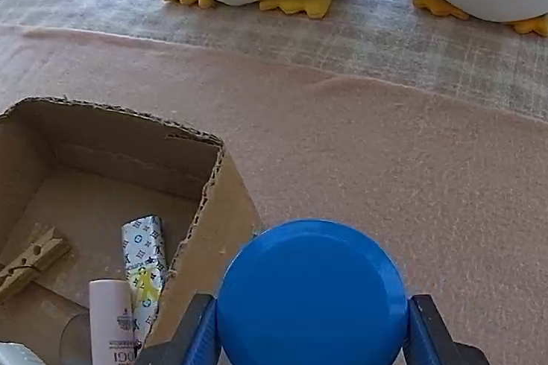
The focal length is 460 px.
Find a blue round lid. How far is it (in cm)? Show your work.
Position in the image: (309, 302)
Edge pixels: (217, 312), (406, 312)
Span in the image = 406 − 217 = 189 px
Real span ≈ 4.5 cm
Depth = focal length × real span / span in the image = 460 × 4.5 / 189 = 11.0 cm
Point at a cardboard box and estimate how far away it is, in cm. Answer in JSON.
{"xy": [74, 168], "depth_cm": 27.2}
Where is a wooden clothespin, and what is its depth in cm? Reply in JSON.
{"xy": [48, 246], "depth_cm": 22.7}
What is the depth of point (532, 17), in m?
0.288
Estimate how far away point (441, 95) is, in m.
0.268
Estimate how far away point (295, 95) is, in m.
0.284
